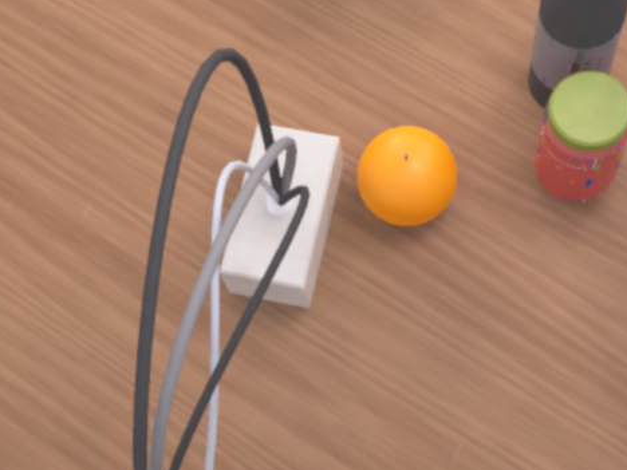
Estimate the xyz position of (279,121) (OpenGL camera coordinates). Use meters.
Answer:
(-0.027, 0.091, -1.100)

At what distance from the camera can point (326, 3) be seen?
1131 millimetres

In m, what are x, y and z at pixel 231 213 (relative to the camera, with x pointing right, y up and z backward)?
(-0.050, 0.013, -0.827)

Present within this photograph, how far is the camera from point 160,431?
0.785 metres

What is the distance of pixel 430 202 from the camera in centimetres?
101.3

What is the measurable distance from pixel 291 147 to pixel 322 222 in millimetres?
100

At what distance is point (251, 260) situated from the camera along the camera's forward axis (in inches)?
39.55

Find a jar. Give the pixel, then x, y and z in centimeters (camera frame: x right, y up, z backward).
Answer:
[583, 135], at (18.5, 6.8, -95.5)

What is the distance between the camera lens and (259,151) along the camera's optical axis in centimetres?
103.2

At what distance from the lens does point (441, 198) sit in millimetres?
1016

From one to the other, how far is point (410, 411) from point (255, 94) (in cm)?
26.8

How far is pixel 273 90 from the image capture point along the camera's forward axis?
3.640 feet

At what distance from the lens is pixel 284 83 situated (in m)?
1.111

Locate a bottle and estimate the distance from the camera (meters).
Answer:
(579, 14), 0.939 meters
